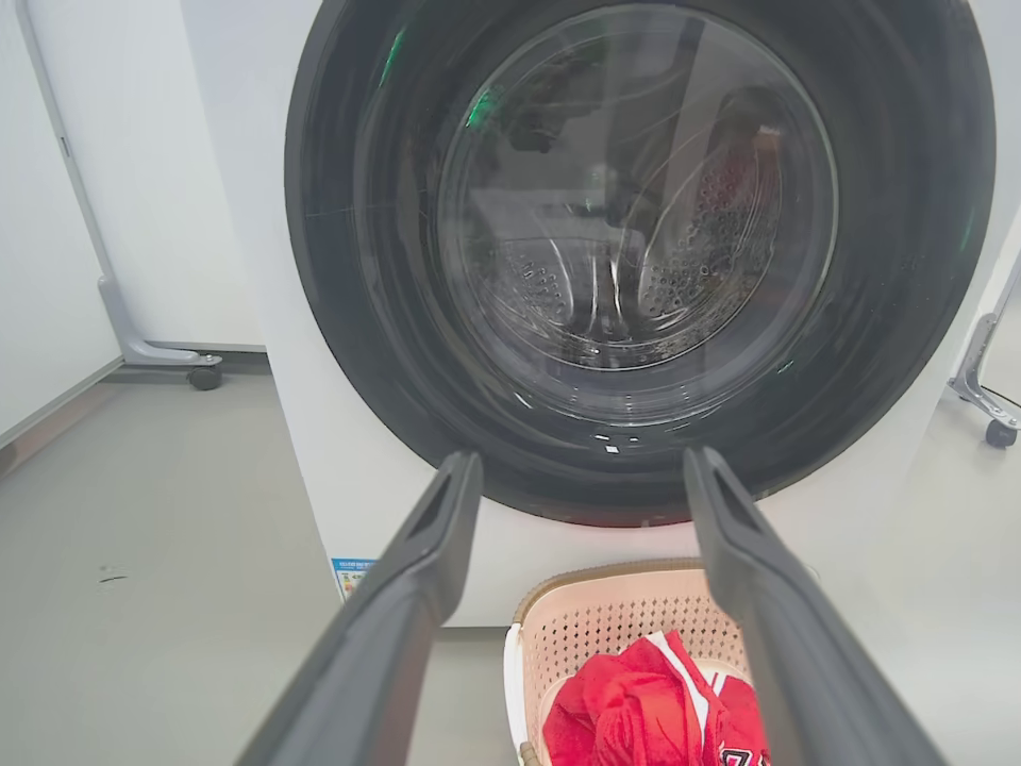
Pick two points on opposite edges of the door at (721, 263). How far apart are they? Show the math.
Physical span ~ 44.8 cm
Opposite edges: (298, 263), (974, 263)
Span in pixels = 974 - 298 = 676 px
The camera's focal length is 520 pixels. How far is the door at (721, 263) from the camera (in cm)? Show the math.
Distance = focal length * physical span / span in pixels = 520 * 44.8 / 676 = 34.5 cm
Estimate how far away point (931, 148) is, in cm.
31.6
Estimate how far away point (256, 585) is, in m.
0.607
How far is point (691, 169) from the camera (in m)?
0.374
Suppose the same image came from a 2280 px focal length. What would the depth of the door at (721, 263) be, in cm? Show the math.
Distance = focal length * physical span / span in pixels = 2280 * 44.8 / 676 = 151.1 cm
